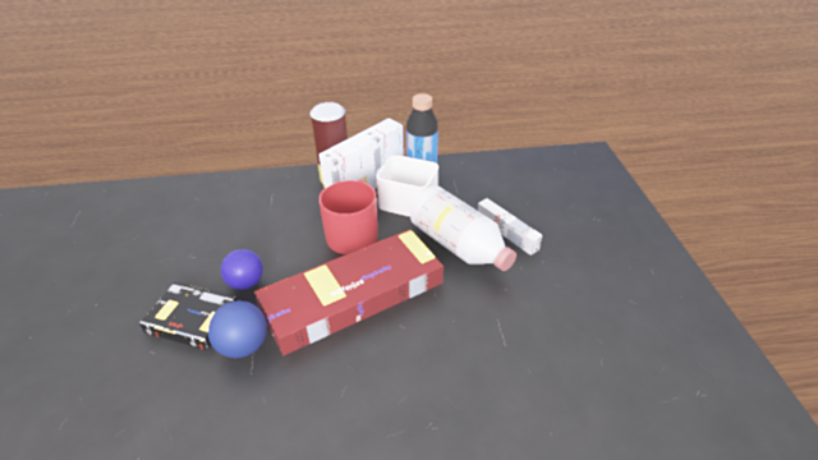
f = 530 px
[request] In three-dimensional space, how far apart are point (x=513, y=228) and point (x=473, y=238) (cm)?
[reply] 9.1
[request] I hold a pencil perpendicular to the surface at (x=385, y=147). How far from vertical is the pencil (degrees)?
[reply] 90
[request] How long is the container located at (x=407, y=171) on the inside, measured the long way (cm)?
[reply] 7.9
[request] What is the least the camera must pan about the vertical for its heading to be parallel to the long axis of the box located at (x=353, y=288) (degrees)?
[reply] 60
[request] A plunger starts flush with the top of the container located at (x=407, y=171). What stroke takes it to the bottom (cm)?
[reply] 5.7
